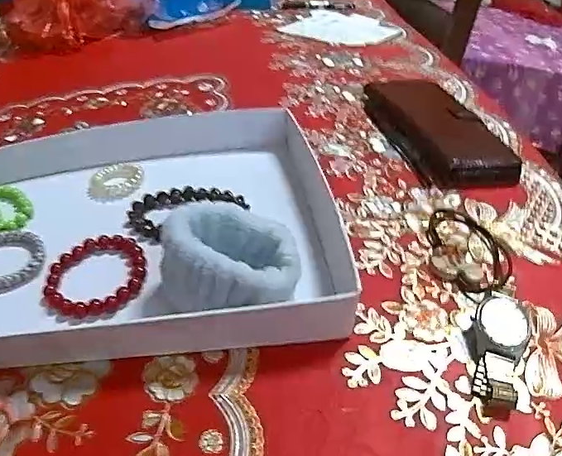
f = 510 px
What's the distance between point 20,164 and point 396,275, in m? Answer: It comes to 0.308 meters.
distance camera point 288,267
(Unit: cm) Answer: The depth is 25.1 centimeters.
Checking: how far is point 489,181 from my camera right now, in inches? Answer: The depth is 15.3 inches.
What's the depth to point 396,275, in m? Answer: 0.309 meters.
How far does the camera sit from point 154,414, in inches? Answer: 9.0 inches or so.
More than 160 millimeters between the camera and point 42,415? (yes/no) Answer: yes
